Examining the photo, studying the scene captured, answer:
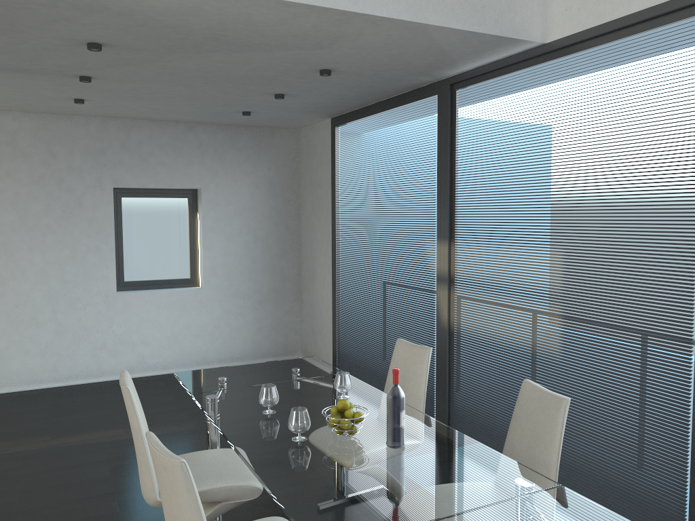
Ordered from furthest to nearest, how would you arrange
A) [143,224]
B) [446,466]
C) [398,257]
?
[143,224], [398,257], [446,466]

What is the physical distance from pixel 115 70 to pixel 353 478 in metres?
3.31

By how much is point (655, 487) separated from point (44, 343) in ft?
17.8

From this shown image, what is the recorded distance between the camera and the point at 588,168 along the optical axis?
131 inches

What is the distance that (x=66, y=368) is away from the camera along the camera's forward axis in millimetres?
6076

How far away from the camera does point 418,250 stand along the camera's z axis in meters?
4.86

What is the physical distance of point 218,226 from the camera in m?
6.67

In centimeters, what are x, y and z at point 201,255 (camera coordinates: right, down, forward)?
(-162, -6, 668)

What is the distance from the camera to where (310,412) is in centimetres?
294

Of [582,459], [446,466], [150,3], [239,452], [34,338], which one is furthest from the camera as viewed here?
[34,338]

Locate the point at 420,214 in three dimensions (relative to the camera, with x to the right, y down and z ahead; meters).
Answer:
(0.58, -0.37, 4.82)

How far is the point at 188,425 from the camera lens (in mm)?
4903

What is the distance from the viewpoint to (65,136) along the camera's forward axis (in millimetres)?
5936

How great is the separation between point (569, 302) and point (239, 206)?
4.21 meters

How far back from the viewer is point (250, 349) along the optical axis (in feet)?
22.7

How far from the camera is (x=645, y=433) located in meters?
3.03

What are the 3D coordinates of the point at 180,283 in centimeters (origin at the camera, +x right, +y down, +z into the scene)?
(-187, 26, 672)

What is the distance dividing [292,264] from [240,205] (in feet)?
3.03

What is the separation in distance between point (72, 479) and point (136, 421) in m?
1.70

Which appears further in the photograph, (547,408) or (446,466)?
(547,408)

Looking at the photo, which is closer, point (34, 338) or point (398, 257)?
point (398, 257)

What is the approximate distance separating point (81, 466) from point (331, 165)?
3.61m

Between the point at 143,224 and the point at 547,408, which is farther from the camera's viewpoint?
the point at 143,224
